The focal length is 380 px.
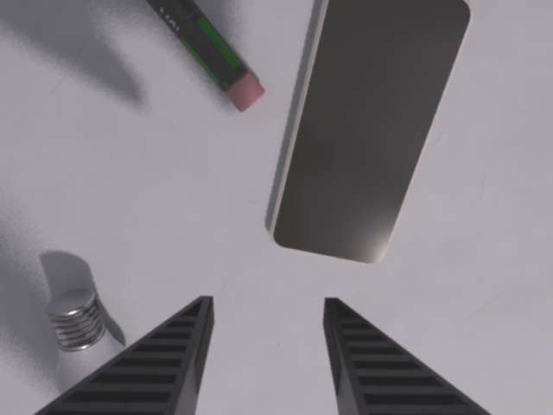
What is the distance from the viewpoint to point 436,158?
0.206 metres

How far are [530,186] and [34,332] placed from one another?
1.046 ft

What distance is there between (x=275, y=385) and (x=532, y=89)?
23.9cm

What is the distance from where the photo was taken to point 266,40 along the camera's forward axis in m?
0.184

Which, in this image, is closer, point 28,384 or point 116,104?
point 116,104

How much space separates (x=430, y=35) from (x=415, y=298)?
0.502 ft

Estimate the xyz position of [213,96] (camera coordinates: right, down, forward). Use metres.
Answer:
(-0.032, -0.057, 0.194)

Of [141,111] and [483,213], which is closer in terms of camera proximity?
[141,111]

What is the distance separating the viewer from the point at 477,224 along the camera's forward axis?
8.68 inches

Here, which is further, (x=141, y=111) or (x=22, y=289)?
(x=22, y=289)

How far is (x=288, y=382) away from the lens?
267mm

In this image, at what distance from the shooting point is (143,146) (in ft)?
0.667

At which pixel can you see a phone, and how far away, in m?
(365, 123), 0.191 m

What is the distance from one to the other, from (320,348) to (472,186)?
14.0cm

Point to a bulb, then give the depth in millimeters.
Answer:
[79, 336], 212 millimeters

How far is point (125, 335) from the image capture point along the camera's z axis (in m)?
0.251

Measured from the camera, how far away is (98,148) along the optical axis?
0.669ft

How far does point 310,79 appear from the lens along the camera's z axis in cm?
18.3

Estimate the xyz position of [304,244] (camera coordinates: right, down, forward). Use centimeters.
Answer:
(1.6, 2.1, 21.6)
